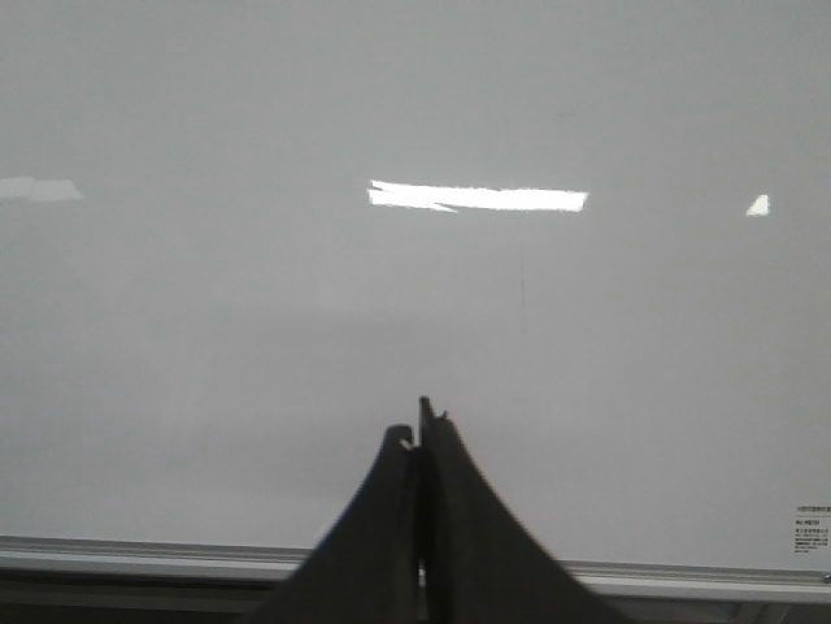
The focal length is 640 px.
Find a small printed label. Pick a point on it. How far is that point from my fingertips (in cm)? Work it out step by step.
Where the fingertips would meet: pixel (427, 472), depth ≈ 11.7 cm
Small printed label: pixel (810, 533), depth ≈ 37.8 cm
Ahead = object depth - fingertip depth = 37.8 - 11.7 = 26.1 cm
Right of the fingertips ≈ 23.2 cm
Down from the fingertips ≈ 10.7 cm
Straight-line distance = sqrt(ahead^2 + right^2 + down^2) = sqrt(26.1^2 + 23.2^2 + 10.7^2) = 36.5 cm
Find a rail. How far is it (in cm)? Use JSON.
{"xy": [130, 554], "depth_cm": 36.9}
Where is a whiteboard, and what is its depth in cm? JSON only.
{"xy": [259, 324], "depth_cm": 36.8}
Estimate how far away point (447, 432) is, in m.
0.108
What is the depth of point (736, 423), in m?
0.371
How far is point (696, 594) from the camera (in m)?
0.372
